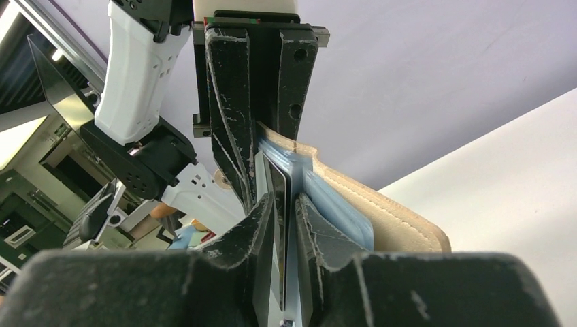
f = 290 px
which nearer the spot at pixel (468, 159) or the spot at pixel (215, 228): the spot at pixel (215, 228)
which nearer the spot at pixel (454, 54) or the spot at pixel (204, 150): the spot at pixel (454, 54)
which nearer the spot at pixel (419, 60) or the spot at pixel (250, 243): the spot at pixel (250, 243)
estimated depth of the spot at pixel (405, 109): 63.1 centimeters
